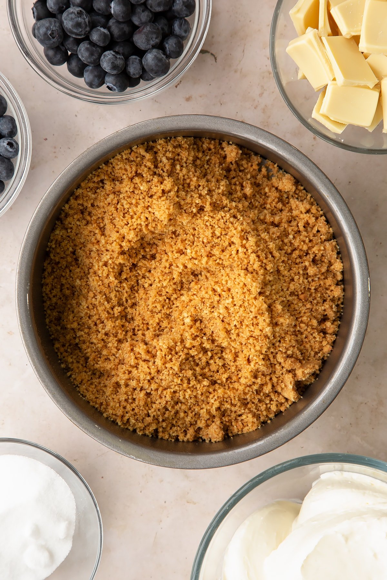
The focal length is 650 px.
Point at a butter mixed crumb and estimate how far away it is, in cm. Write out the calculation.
Position in the image: (191, 290)
Endpoints: (147, 144), (235, 434)
Apparent size = sqrt((235 - 147)^2 + (434 - 144)^2) = 303 px
True size ≈ 19.3 cm
Distance = focal length * true size / apparent size = 650 * 19.3 / 303 = 41.4 cm
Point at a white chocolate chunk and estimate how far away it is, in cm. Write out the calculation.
Position in the image: (312, 58)
Endpoints: (300, 36), (324, 86)
Apparent size = sqrt((324 - 300)^2 + (86 - 36)^2) = 55 px
True size ≈ 3.4 cm
Distance = focal length * true size / apparent size = 650 * 3.4 / 55 = 40.2 cm
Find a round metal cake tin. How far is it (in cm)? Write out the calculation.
Position in the image: (196, 448)
Endpoints: (19, 309), (367, 289)
Apparent size = sqrt((367 - 19)^2 + (309 - 289)^2) = 349 px
True size ≈ 21.5 cm
Distance = focal length * true size / apparent size = 650 * 21.5 / 349 = 40.0 cm
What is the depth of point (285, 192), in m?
0.42
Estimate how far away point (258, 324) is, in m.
0.40
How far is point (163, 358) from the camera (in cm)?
40.5
